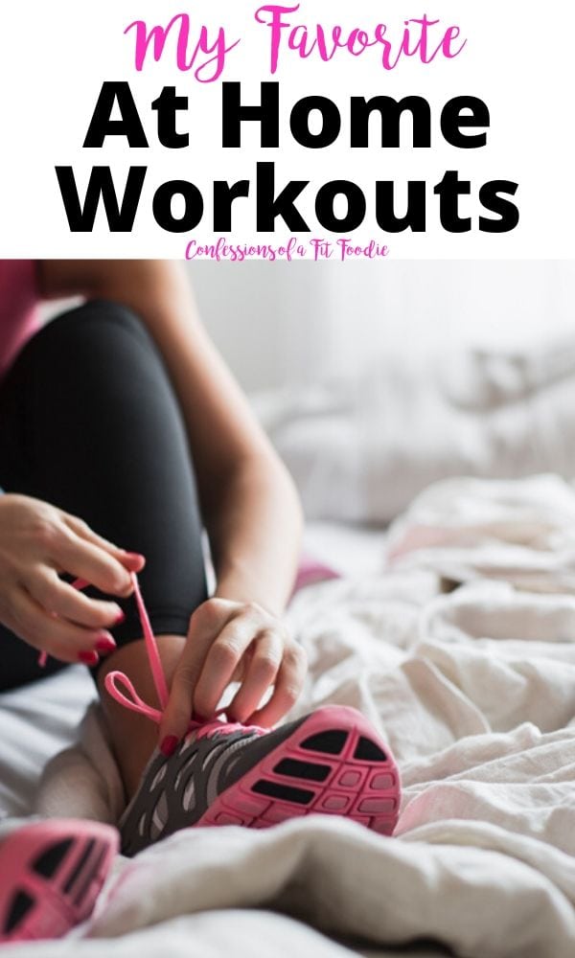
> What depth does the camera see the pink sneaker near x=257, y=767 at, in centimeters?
133 centimetres.
